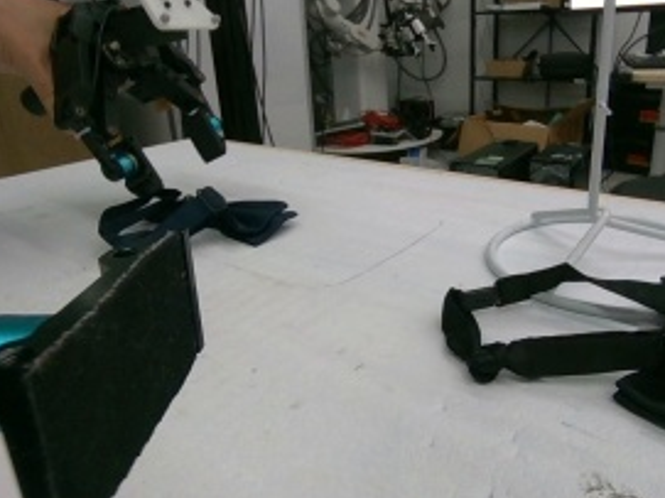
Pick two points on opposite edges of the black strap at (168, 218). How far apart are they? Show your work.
Actual size ≈ 13.2 cm
Edges: (98, 221), (295, 213)
Apparent size = √((295 - 98)² + (221 - 213)²) = 197 px
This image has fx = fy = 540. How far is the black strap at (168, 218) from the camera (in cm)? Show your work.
Distance from the camera = focal length · actual size / apparent size = 540 · 13.2 / 197 = 36.2 cm
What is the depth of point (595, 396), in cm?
20.1
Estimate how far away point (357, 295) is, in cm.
28.5
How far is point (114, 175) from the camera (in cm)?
35.5
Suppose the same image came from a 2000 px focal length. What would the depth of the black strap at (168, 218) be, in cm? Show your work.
Distance from the camera = focal length · actual size / apparent size = 2000 · 13.2 / 197 = 134.0 cm
